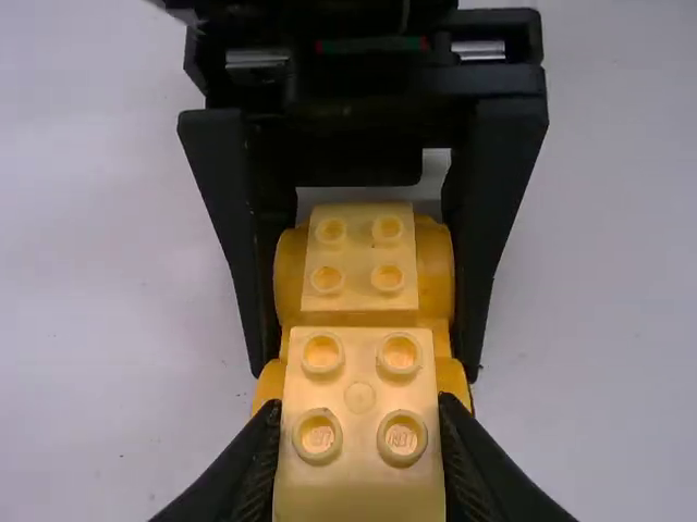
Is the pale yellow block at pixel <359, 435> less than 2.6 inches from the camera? nope
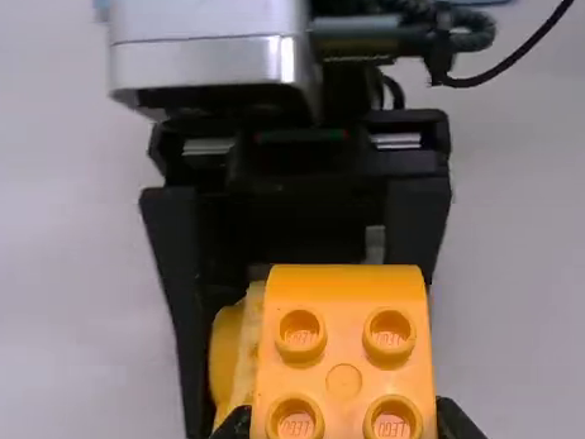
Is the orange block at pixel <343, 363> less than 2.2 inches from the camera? nope
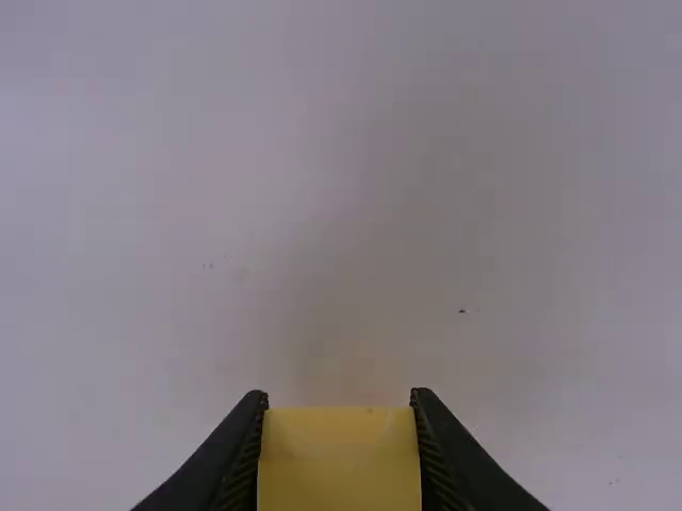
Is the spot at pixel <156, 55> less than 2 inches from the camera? nope
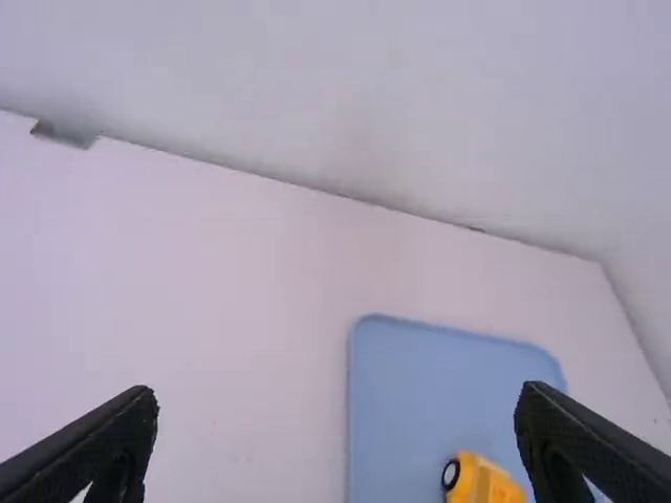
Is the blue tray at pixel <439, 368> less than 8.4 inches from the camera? nope
